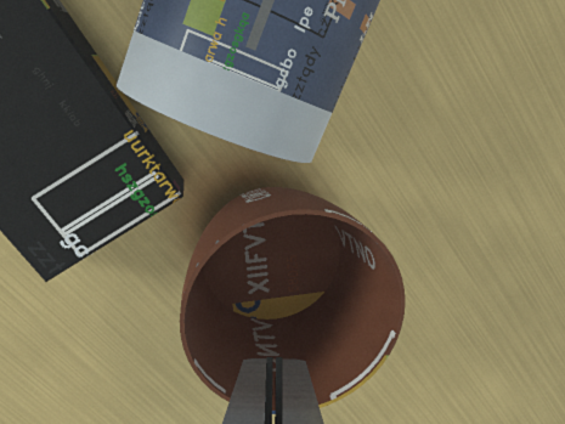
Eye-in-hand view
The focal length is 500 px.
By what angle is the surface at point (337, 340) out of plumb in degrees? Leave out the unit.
7
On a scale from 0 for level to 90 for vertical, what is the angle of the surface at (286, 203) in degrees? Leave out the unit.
87
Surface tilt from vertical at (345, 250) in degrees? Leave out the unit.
14
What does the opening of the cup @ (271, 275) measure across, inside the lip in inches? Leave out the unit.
2.5
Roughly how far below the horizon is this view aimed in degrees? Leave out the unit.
69
